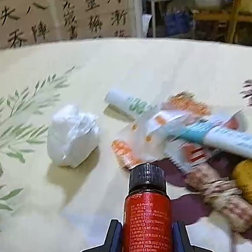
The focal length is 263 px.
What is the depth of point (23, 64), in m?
0.378
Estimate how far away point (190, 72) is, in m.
0.300
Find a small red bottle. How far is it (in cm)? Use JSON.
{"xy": [147, 243], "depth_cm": 10.6}
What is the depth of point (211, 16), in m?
0.998
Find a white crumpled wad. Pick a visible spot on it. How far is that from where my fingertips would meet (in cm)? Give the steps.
Where the fingertips would meet: at (150, 236), depth ≈ 12.9 cm
White crumpled wad: at (73, 135), depth ≈ 18.6 cm
Ahead = object depth - fingertip depth = 18.6 - 12.9 = 5.7 cm
Right of the fingertips ≈ -5.6 cm
Down from the fingertips ≈ -5.8 cm
Distance = √(ahead² + right² + down²) = √(5.7² + (-5.6)² + (-5.8)²) = 9.9 cm
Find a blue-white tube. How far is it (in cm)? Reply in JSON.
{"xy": [232, 139], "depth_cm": 16.6}
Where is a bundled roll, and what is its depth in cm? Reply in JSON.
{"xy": [226, 200], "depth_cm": 15.4}
